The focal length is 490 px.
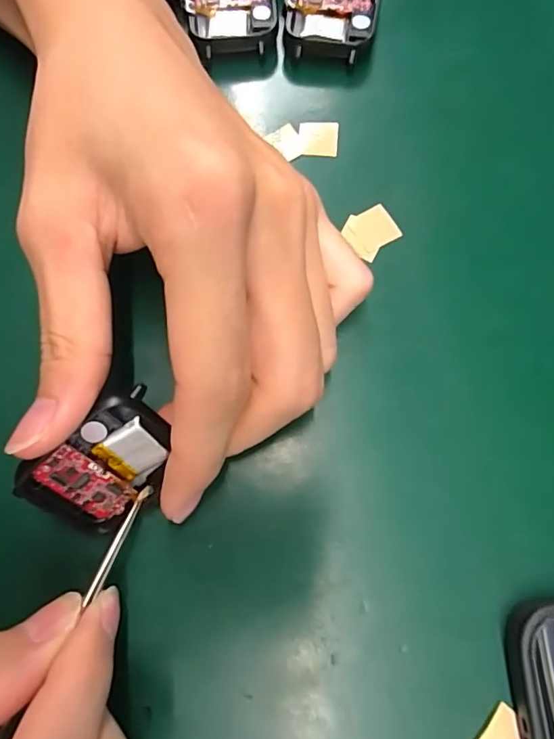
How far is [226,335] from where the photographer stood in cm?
11.6

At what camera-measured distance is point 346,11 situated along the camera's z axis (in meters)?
0.201

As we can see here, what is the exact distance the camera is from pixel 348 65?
19.8 centimetres

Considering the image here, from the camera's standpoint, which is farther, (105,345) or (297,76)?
(297,76)

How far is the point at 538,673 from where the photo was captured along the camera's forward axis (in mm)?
141

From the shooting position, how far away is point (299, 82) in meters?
0.204

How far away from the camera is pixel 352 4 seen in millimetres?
201

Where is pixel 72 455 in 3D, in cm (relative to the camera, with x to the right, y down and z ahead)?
(-5.9, 2.4, 13.5)

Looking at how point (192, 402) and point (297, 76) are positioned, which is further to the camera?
point (297, 76)

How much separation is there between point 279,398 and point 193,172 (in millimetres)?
61

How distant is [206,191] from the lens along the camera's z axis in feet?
0.350

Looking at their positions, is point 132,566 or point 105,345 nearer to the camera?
point 105,345

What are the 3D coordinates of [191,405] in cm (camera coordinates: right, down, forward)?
(-2.2, 0.9, 12.1)

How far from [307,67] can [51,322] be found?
0.155m

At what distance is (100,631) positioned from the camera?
0.124 meters

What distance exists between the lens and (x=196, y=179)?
0.348 feet

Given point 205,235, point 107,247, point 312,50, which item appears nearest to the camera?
point 205,235

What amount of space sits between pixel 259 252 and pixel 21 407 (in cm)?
10.8

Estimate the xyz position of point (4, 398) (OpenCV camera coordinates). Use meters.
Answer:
(-0.099, 0.010, 0.167)

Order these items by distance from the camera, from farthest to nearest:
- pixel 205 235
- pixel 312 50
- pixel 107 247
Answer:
pixel 312 50, pixel 107 247, pixel 205 235

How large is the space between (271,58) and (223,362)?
0.510 feet

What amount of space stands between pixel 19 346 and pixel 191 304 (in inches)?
3.69
